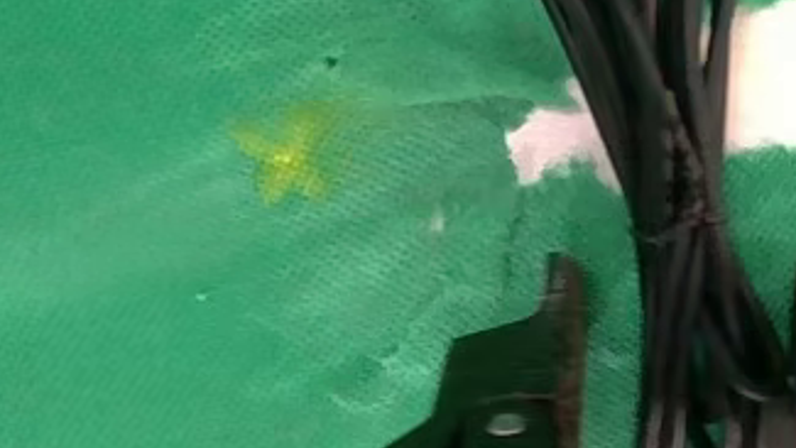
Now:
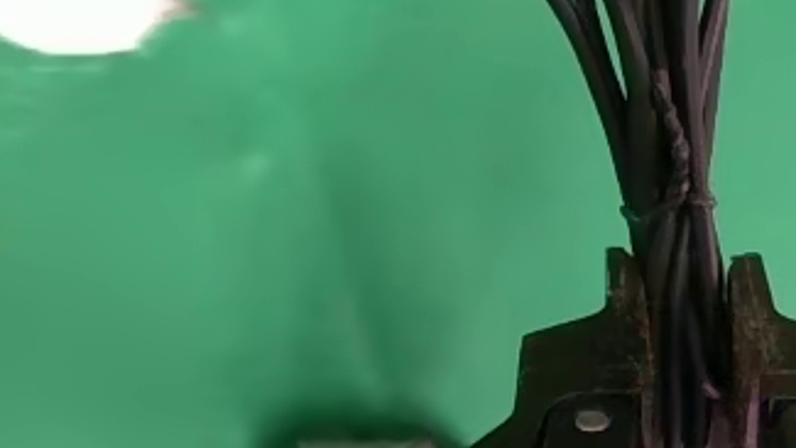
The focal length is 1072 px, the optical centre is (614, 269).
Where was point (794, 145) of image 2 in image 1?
out of view
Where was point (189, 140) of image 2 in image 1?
out of view
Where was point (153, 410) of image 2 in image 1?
out of view
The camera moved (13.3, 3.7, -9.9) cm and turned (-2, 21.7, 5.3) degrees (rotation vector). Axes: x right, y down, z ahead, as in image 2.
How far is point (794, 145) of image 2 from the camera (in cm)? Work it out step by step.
Same point in image 1: out of view, so can't triangulate
Depth: about 38.1 cm
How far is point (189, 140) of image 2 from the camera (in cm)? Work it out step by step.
Same point in image 1: out of view, so can't triangulate
Depth: about 29.6 cm
